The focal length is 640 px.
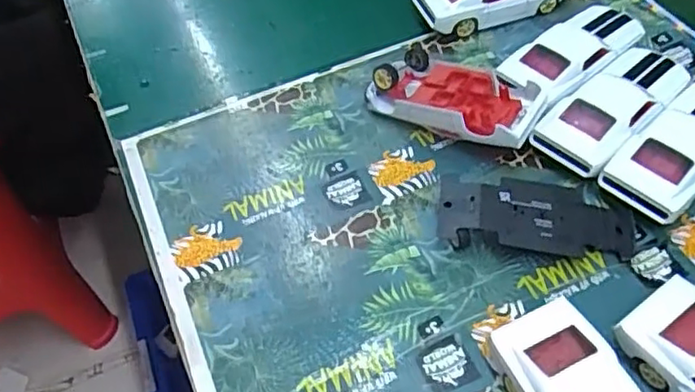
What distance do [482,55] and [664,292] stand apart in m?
0.251

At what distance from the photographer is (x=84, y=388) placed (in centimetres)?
115.2

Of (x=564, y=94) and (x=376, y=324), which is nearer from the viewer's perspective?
(x=376, y=324)

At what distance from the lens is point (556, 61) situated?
46.0 cm

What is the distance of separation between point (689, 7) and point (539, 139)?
1.002 ft

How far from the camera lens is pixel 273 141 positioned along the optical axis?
48.0 centimetres

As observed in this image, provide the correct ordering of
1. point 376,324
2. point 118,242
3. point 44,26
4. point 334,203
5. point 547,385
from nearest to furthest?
point 547,385
point 376,324
point 334,203
point 44,26
point 118,242

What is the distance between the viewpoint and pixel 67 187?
101.9 cm

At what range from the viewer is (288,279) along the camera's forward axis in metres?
0.404

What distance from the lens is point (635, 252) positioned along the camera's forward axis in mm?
393

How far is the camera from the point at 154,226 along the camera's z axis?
1.467ft

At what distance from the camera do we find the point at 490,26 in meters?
0.528

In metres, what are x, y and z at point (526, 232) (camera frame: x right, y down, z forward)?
(0.109, 0.022, 0.388)

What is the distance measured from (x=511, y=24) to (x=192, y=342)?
1.172 ft

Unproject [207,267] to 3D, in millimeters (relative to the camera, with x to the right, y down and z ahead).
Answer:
(-90, 46, 416)

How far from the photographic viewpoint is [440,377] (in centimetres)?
35.7

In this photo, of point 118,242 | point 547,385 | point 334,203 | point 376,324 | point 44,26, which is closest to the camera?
point 547,385

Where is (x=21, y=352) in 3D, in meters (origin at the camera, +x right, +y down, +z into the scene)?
(-0.605, 0.290, 1.201)

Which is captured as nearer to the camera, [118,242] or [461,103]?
[461,103]

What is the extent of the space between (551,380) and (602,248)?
0.362ft

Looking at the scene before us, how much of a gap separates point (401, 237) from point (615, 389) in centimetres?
15.9

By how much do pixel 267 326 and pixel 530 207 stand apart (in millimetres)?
178

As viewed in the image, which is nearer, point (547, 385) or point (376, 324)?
point (547, 385)
